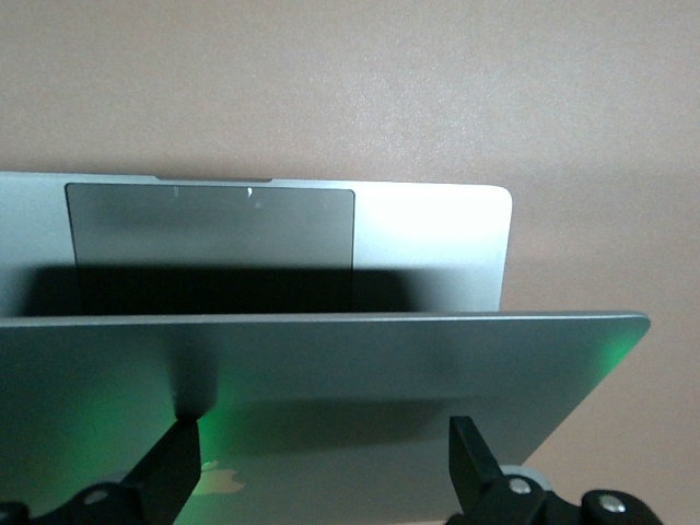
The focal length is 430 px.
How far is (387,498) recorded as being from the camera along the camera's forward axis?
204 millimetres

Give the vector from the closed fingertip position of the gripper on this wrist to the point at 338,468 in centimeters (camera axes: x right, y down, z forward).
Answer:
(0.4, 2.4, 1.6)

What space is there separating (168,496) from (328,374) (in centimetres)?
5.9

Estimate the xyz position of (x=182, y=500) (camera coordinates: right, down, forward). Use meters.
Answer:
(-0.055, 0.075, 0.135)

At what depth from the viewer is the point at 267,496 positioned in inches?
7.39

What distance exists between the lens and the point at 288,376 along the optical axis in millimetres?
138

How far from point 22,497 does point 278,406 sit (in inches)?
4.25

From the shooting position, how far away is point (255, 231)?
21.1cm

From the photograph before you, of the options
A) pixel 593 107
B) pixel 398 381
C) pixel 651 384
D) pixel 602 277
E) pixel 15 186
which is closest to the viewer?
pixel 398 381

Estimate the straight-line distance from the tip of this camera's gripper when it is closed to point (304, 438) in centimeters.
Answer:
0.9

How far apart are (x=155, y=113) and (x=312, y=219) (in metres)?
0.088

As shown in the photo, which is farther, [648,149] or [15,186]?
[648,149]

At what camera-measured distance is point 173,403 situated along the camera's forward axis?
0.458 feet

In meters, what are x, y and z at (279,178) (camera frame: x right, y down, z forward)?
(-0.037, -0.044, 0.211)

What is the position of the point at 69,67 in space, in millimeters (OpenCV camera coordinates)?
(-126, -89, 187)

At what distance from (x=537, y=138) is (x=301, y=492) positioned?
0.694ft

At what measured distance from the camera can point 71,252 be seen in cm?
20.2

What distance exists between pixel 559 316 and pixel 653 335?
0.182 m

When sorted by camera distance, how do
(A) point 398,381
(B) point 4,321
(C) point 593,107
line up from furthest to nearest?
(C) point 593,107
(A) point 398,381
(B) point 4,321

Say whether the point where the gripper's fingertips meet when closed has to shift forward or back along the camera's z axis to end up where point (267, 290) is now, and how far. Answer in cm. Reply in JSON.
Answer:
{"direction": "forward", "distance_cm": 5.6}

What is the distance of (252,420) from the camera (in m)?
0.151

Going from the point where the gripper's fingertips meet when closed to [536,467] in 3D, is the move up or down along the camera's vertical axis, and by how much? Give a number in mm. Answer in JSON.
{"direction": "down", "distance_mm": 71}

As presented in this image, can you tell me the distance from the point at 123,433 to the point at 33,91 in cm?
15.5

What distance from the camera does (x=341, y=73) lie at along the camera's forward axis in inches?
7.99

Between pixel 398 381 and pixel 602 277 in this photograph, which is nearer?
pixel 398 381

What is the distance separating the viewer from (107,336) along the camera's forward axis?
0.118 metres

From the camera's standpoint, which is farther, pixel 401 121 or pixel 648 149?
pixel 648 149
